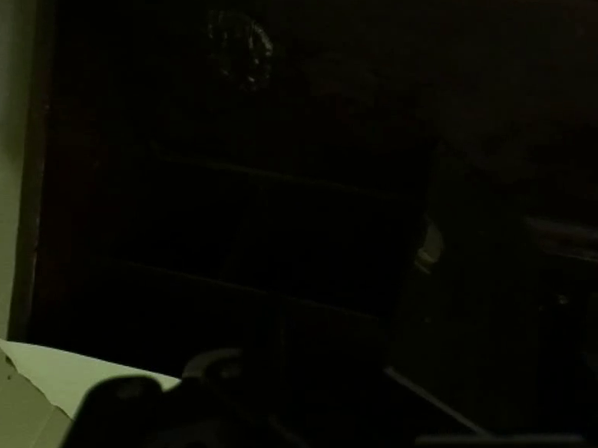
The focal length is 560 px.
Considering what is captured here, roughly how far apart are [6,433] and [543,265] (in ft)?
2.137

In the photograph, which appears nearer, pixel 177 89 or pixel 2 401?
pixel 177 89

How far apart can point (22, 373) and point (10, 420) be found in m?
0.286

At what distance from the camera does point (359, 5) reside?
1.360ft

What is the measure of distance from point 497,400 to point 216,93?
13.90 inches

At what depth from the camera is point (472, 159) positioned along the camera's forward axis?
49.0 centimetres

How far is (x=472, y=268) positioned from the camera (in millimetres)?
439

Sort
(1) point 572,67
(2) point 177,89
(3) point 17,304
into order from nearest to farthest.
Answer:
(1) point 572,67, (3) point 17,304, (2) point 177,89

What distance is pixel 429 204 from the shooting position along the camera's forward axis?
434 mm

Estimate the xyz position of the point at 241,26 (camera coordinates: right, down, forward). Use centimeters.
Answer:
(-4.5, -15.8, 45.9)

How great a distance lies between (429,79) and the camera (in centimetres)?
44.2

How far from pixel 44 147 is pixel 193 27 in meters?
0.152

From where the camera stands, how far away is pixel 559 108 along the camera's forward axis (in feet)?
1.400

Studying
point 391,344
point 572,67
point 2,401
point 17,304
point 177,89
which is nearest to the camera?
point 391,344

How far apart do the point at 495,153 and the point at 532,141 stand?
0.104 feet

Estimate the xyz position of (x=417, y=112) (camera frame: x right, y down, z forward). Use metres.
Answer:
(0.100, -0.094, 0.470)

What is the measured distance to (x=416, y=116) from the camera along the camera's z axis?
1.554 ft

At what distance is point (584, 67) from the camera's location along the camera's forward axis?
39.7 cm

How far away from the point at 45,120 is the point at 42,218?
7.5 cm

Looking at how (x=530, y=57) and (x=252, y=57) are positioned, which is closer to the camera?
(x=530, y=57)

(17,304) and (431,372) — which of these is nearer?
(431,372)

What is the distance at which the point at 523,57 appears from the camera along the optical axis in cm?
40.5

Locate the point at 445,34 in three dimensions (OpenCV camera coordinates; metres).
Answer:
(0.108, -0.139, 0.411)
